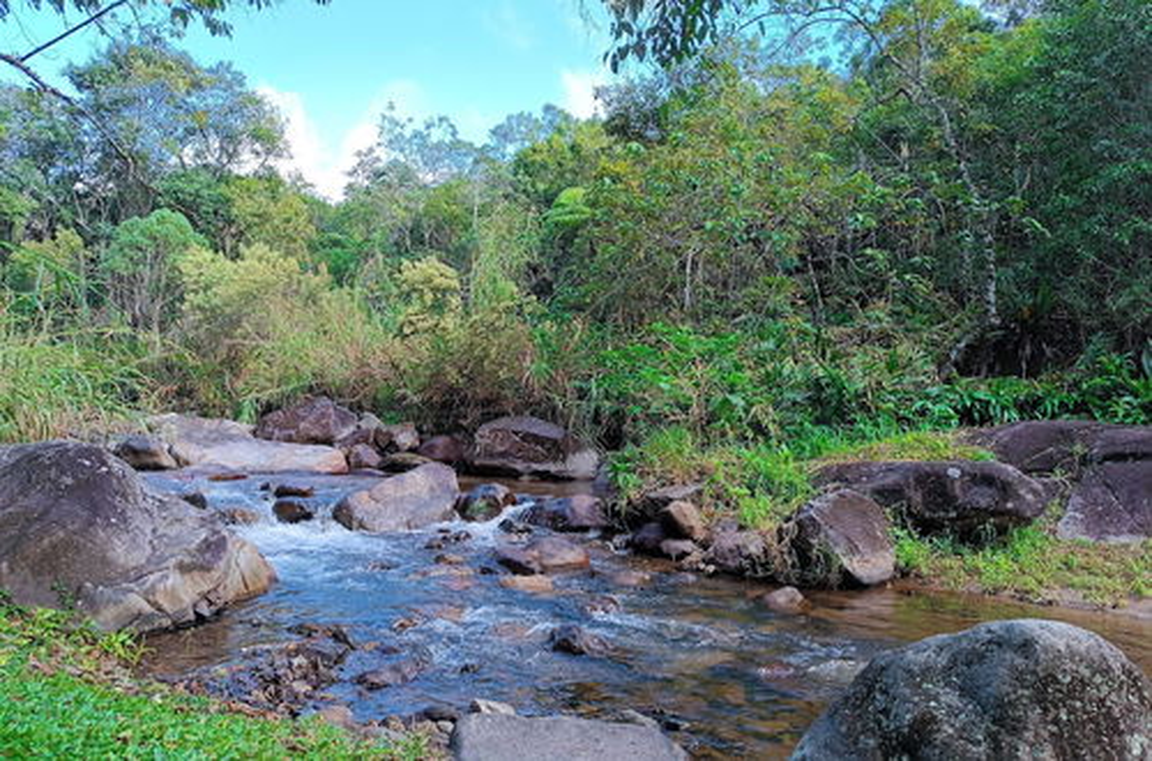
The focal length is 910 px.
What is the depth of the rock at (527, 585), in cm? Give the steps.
Edges: (500, 581), (554, 585)
True size ~ 39.0 cm
Apparent size = sqrt((554 - 500)**2 + (585 - 581)**2) = 54 px
Distance = focal length * true size / apparent size = 910 * 39.0 / 54 = 657.2 cm
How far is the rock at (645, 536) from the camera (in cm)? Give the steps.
Edges: (629, 538), (666, 538)
True size ~ 31.0 cm
Apparent size = 666 - 629 = 37 px
Distance = focal length * true size / apparent size = 910 * 31.0 / 37 = 762.4 cm
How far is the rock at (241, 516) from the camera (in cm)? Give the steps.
Edges: (219, 516), (259, 516)
True size ~ 34.7 cm
Apparent size = 259 - 219 = 40 px
Distance = focal length * true size / apparent size = 910 * 34.7 / 40 = 789.4 cm
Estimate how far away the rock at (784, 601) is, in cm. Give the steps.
Edges: (761, 600), (808, 601)
True size ~ 32.4 cm
Apparent size = sqrt((808 - 761)**2 + (601 - 600)**2) = 47 px
Distance = focal length * true size / apparent size = 910 * 32.4 / 47 = 627.3 cm
